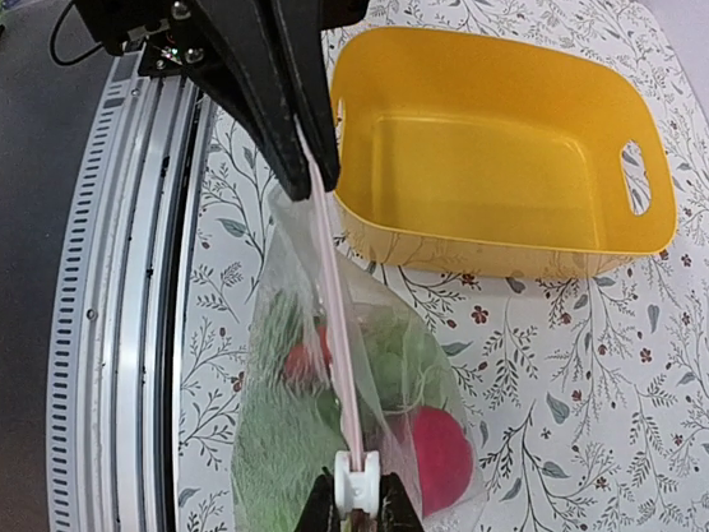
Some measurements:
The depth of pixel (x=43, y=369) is 36.0 cm.
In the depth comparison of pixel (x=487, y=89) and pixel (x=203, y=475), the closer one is pixel (x=203, y=475).
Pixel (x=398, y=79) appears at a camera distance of 41.1 cm.
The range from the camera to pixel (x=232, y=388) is 36.8 cm.
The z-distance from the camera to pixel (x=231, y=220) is 41.6 cm.
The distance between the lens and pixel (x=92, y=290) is 38.7 cm.
